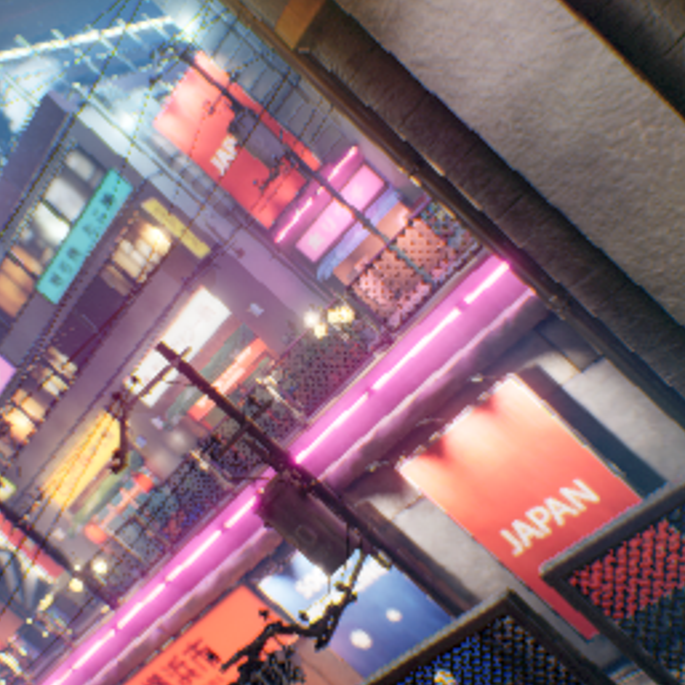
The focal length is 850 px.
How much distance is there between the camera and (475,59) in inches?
364

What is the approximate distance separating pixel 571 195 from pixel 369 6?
9.90 feet

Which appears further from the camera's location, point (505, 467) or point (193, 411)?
point (193, 411)

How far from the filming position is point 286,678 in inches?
422

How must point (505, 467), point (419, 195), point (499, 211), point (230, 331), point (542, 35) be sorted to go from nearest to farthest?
point (542, 35)
point (499, 211)
point (505, 467)
point (419, 195)
point (230, 331)

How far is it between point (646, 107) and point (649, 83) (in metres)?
0.38

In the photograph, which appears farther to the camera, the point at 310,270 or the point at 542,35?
the point at 310,270

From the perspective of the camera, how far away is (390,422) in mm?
14458

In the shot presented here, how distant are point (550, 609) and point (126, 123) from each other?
2025 centimetres

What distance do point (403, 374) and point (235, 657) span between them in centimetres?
555

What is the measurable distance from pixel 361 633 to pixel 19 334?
19957mm

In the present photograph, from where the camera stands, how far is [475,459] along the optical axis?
13729mm

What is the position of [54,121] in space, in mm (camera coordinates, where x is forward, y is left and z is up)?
(26597, 9111, 6929)

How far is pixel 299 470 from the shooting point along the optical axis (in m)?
13.3

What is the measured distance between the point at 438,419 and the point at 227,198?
54.6 feet

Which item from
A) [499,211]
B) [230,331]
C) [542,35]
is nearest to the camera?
[542,35]

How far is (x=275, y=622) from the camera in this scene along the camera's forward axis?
1075 cm

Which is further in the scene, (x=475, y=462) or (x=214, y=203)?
(x=214, y=203)

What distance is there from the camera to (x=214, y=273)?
27.2 m

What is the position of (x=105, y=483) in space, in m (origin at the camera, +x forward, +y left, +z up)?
(32.60, 9.28, -5.53)

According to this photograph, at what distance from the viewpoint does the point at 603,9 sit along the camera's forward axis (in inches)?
356

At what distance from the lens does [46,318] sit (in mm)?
30061

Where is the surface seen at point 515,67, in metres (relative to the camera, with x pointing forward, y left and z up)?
(9.17, -1.80, 2.88)
